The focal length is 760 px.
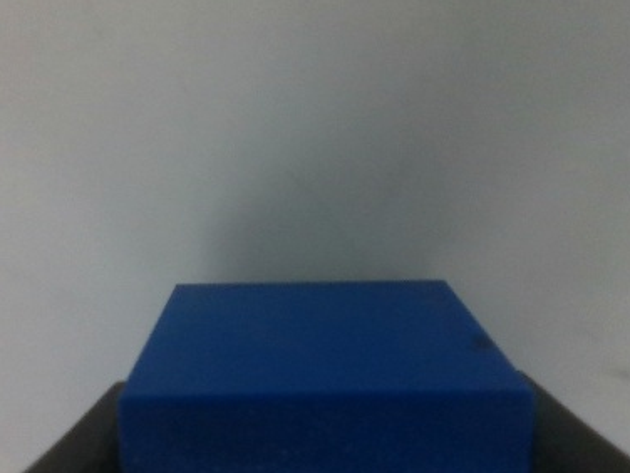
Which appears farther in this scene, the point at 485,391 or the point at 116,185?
the point at 116,185

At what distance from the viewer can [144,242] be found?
14.4 centimetres

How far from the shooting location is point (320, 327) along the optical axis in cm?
12.0

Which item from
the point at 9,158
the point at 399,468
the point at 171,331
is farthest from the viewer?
the point at 9,158

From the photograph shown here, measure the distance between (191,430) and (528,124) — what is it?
90 mm

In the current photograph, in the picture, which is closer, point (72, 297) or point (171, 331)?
point (171, 331)

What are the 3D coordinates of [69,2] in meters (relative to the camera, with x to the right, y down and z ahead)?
(-0.044, -0.042, 0.134)

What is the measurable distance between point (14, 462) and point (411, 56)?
0.11 metres

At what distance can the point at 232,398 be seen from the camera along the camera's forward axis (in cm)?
9.3

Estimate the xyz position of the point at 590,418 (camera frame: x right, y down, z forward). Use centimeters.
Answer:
(5.7, 3.8, 16.1)

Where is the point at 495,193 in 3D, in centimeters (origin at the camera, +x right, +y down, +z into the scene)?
(3.5, -0.8, 15.0)

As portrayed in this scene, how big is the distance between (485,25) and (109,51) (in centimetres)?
6.9

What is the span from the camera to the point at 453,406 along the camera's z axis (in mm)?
96

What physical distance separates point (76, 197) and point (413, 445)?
0.265ft

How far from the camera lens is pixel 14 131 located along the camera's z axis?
138 millimetres

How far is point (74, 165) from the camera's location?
14.0cm

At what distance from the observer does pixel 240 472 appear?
3.68 inches

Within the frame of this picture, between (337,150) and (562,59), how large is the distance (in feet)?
0.15

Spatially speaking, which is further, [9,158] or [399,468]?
[9,158]

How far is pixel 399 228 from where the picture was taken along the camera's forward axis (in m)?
0.15

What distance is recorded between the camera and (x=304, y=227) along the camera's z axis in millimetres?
148

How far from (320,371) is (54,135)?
72 millimetres

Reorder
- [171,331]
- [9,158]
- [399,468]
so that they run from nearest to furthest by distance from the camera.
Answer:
[399,468], [171,331], [9,158]
